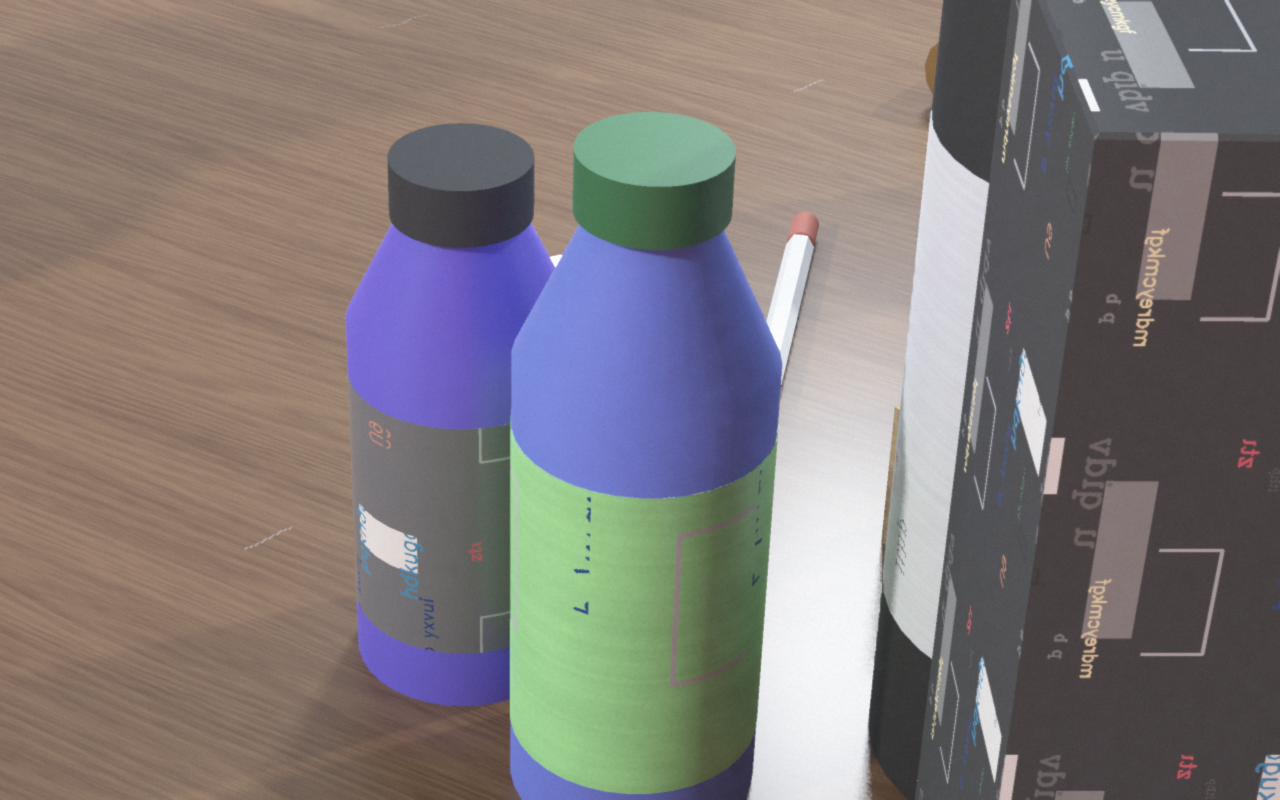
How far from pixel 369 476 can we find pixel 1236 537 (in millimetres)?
209

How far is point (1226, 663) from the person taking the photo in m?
0.402

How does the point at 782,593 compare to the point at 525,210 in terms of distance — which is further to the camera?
the point at 782,593

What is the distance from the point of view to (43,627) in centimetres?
57.4

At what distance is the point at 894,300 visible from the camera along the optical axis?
0.710 metres

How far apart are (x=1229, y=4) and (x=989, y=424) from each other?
0.272 ft

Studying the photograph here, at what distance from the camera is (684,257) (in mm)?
458

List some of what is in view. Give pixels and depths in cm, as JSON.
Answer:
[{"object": "bottle", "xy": [441, 411], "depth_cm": 51.2}]

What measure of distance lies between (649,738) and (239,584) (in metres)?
0.133

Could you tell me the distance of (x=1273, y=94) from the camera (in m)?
0.361

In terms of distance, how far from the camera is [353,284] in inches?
27.90

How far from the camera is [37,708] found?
0.550m

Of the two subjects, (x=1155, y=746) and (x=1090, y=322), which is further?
(x=1155, y=746)

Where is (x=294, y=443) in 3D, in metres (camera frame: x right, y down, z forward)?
(-0.089, 0.011, 0.640)

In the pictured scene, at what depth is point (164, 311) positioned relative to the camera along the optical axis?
693mm

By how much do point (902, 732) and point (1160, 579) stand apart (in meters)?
0.145

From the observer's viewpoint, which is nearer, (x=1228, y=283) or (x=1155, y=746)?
(x=1228, y=283)

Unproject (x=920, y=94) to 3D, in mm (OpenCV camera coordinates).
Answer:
(93, -101, 823)
